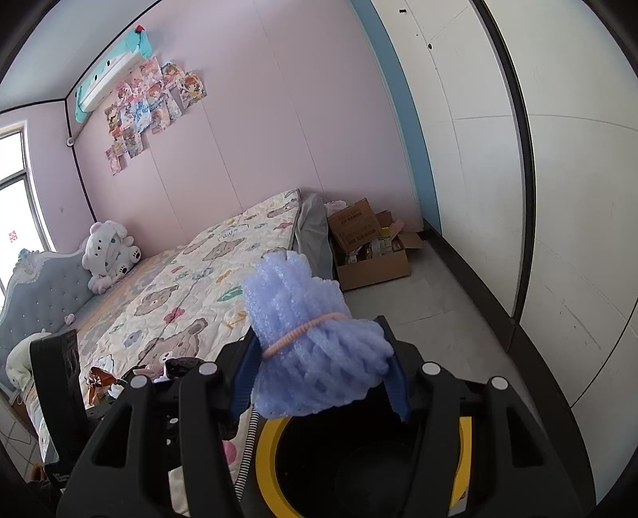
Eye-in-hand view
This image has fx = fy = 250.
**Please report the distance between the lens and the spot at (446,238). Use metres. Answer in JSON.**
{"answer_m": 1.22}

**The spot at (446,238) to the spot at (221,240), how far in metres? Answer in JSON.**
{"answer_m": 1.24}

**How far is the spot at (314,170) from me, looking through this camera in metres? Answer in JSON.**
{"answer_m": 1.55}

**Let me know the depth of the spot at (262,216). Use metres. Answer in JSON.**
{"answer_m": 1.42}

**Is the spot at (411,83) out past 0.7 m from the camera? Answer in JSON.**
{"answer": true}

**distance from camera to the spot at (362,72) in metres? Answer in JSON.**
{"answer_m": 1.21}

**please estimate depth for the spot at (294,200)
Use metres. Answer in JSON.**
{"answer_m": 1.43}

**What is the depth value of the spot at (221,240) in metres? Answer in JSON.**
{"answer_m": 1.28}

